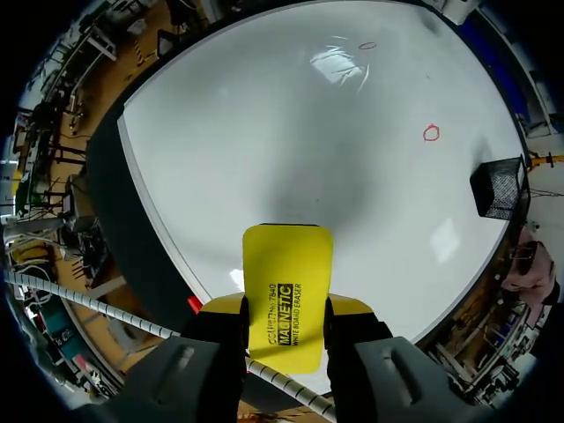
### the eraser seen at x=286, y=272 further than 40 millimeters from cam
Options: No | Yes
Yes

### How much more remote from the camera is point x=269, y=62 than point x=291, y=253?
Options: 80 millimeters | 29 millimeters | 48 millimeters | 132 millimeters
80 millimeters

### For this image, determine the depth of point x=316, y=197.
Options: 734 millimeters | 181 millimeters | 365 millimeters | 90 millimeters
181 millimeters

